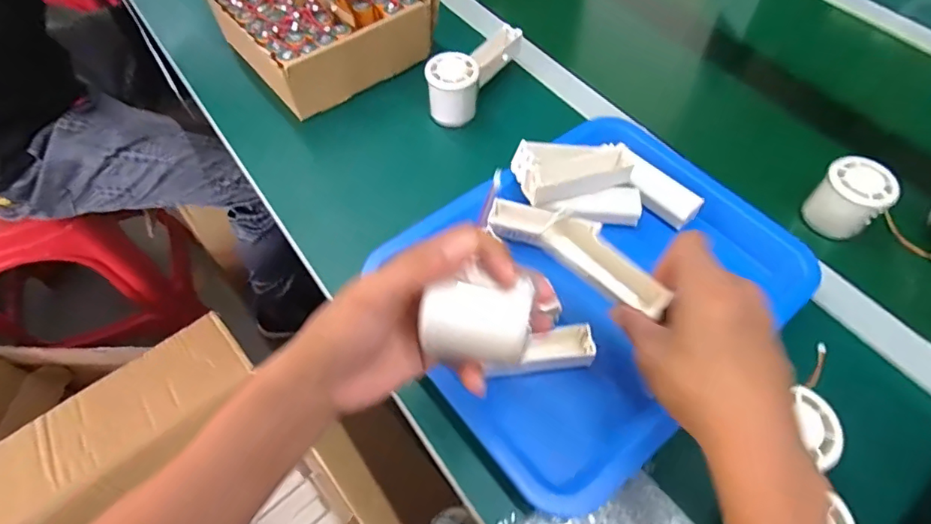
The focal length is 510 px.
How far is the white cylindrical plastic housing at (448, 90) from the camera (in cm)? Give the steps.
Edge pixels: (451, 51), (451, 128)
Physical size ≈ 8.5 cm
Size in pixels = 128 - 51 = 77 px
Depth = focal length · physical size / size in pixels = 510 · 8.5 / 77 = 56.3 cm
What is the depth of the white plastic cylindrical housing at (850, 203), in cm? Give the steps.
Edge pixels: (878, 162), (826, 238)
Physical size ≈ 8.8 cm
Size in pixels = √((878 - 826)² + (238 - 162)²) = 92 px
Depth = focal length · physical size / size in pixels = 510 · 8.8 / 92 = 48.8 cm
